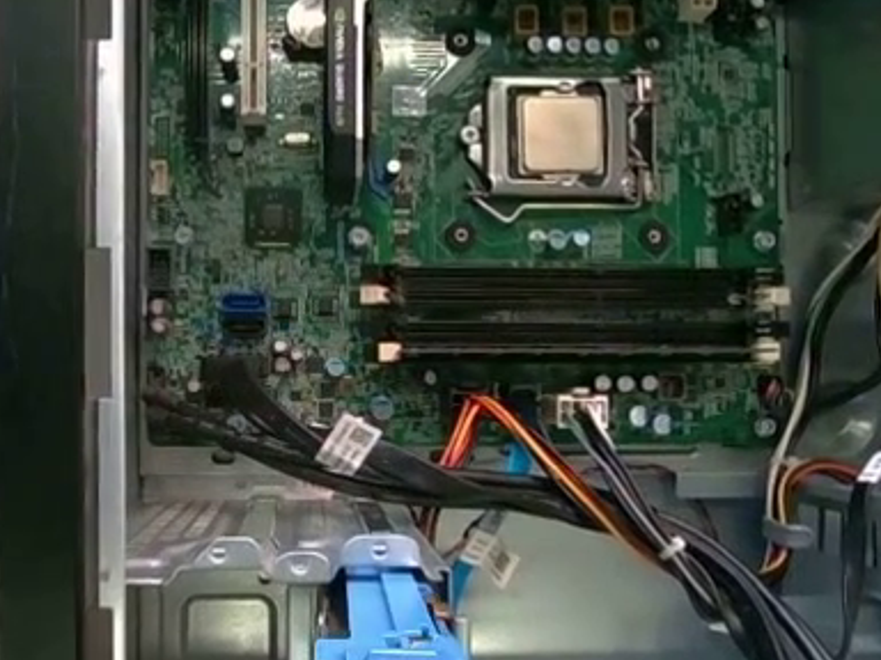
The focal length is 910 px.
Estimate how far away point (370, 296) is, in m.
0.328
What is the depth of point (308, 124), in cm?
34.5
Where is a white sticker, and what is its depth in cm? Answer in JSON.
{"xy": [352, 436], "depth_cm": 27.3}
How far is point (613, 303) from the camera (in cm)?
34.2
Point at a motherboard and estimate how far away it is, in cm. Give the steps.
Location: (464, 69)
Opposite edges: (150, 136), (778, 136)
Span in the image = 778 − 150 = 628 px
Real span ≈ 24.4 cm
Distance = focal length × real span ÷ span in the image = 910 × 24.4 ÷ 628 = 35.4 cm
